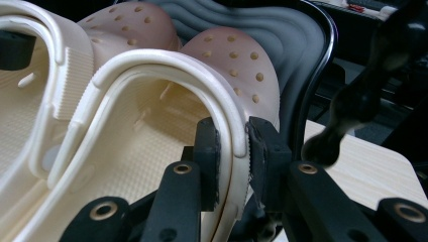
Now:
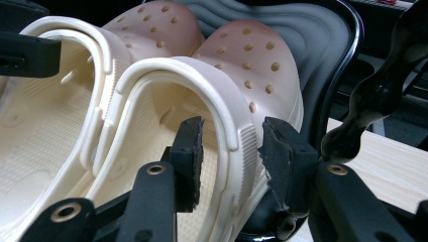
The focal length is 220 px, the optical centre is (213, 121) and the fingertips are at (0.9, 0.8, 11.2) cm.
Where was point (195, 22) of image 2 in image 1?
[170, 22]
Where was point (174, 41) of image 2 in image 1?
[147, 40]
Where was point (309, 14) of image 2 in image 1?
[286, 18]
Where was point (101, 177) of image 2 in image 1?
[60, 189]
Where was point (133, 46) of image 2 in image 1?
[101, 42]
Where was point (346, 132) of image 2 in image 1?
[326, 139]
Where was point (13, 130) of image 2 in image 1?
out of view
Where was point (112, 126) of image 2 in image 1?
[82, 126]
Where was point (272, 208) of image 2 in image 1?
[252, 214]
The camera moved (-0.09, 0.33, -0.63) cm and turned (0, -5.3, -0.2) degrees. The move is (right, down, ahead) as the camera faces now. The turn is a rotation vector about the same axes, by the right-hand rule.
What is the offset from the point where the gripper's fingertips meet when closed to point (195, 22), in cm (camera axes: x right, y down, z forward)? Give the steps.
Match in image 1: (170, 22)
Lens distortion: small
Corrected for the turn = (170, 22) rotated by (0, 5.3, 0.2) degrees = (191, 23)
Parallax in x = 191 - 195 = -4 px, too small to triangulate
Depth by eye ~ 21.0 cm
Right of the camera = (x - centre x) * depth / focal length = (195 - 213) * 21.0 / 220 = -1.7 cm
Down from the camera = (y - centre y) * depth / focal length = (22 - 121) * 21.0 / 220 = -9.4 cm
From the fingertips = (right, down, depth) - fingertips = (-1.7, -9.4, 21.0) - (0.9, 0.8, 11.2) = (-2.6, -10.2, 9.8) cm
Would closing now pinch that exact spot? no
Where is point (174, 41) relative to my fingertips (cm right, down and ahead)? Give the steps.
Match in image 1: (147, 40)
Lens distortion: small
Corrected for the turn = (147, 40) rotated by (0, 5.3, 0.2) degrees = (169, 42)
Parallax in x = 169 - 174 = -5 px, too small to triangulate
Depth by eye ~ 18.7 cm
Right of the camera = (x - centre x) * depth / focal length = (174 - 213) * 18.7 / 220 = -3.3 cm
Down from the camera = (y - centre y) * depth / focal length = (41 - 121) * 18.7 / 220 = -6.8 cm
From the fingertips = (right, down, depth) - fingertips = (-3.3, -6.8, 18.7) - (0.9, 0.8, 11.2) = (-4.2, -7.6, 7.5) cm
Would closing now pinch that exact spot? no
